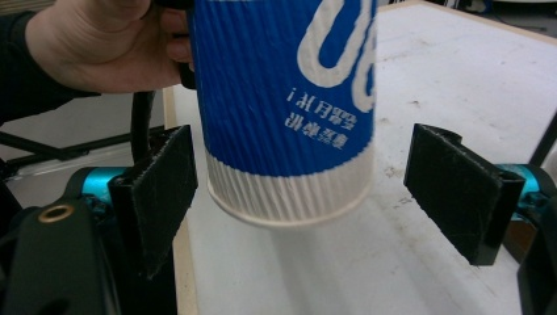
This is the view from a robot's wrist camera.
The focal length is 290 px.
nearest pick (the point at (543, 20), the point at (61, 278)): the point at (61, 278)
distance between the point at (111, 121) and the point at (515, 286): 203 cm
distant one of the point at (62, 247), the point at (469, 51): the point at (469, 51)
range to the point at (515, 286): 16 cm
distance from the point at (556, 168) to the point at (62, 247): 22 cm
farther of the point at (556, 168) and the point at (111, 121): the point at (111, 121)
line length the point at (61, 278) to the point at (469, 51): 49 cm
